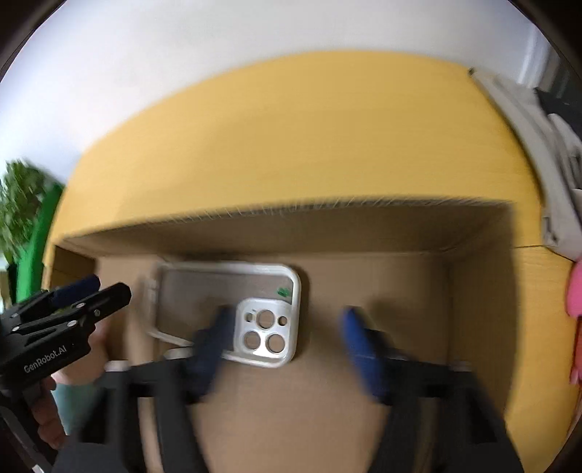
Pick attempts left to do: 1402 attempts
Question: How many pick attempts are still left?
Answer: 1402 attempts

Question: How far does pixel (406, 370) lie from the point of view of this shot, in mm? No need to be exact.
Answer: About 66 millimetres

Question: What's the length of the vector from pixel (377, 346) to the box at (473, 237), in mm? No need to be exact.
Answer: About 97 millimetres

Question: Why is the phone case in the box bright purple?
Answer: It isn't purple; it's white or cream.

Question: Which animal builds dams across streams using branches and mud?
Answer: The beaver

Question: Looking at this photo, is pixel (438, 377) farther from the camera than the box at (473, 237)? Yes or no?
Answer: No

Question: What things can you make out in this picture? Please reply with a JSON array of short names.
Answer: ["cardboard box", "white phone case", "black gripper fingers", "black device with white lettering", "yellowish tabletop", "grey cloth-like item", "green leafy item"]

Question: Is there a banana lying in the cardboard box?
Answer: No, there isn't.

